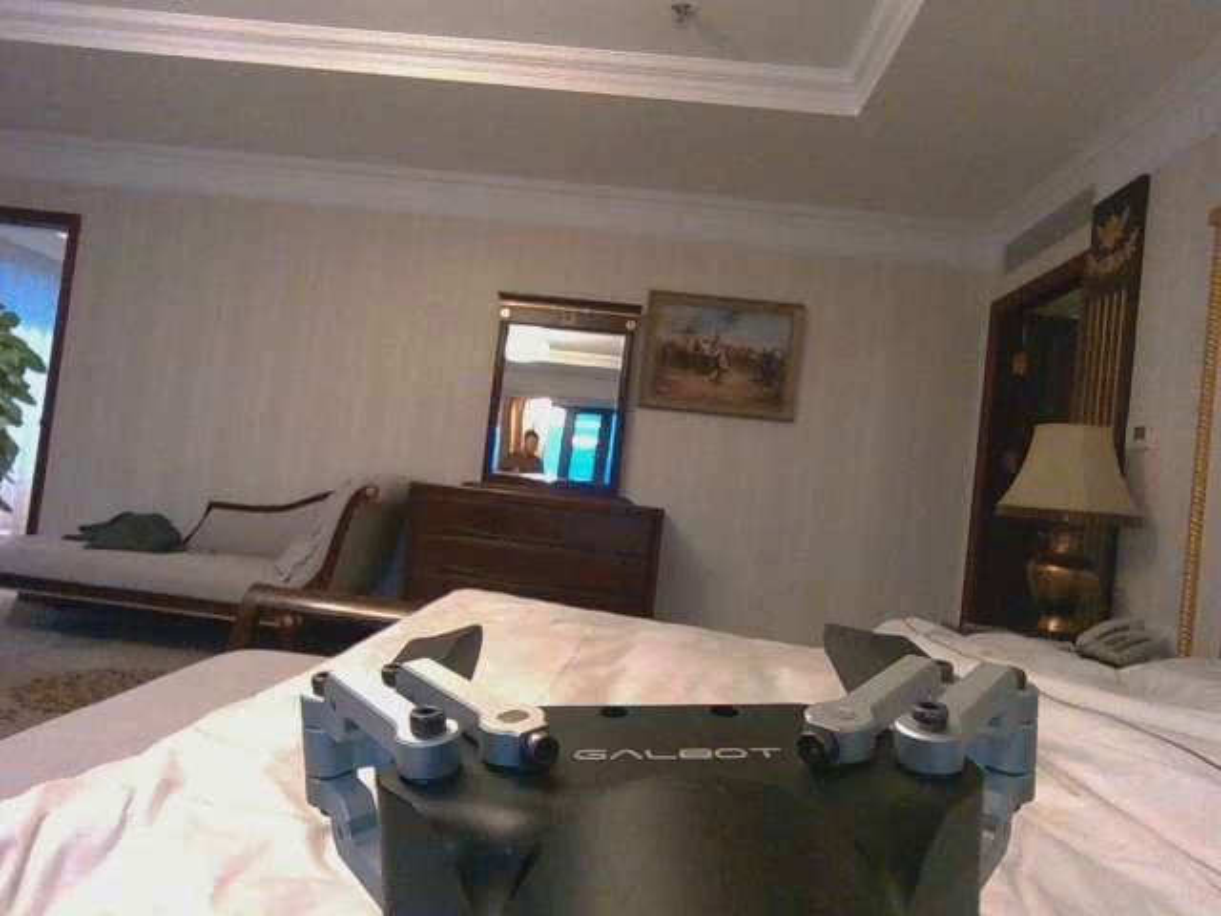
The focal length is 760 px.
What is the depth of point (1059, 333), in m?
3.318
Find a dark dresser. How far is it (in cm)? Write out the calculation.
Pixel: (582, 552)
Edges: (407, 539), (657, 556)
Size in pixels = sqrt((657 - 407)^2 + (556 - 539)^2) = 251 px
Actual size: about 111.2 cm
Distance = focal length * actual size / size in pixels = 760 * 111.2 / 251 = 336.7 cm
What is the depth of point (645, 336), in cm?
385.0
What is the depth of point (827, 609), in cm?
375.7
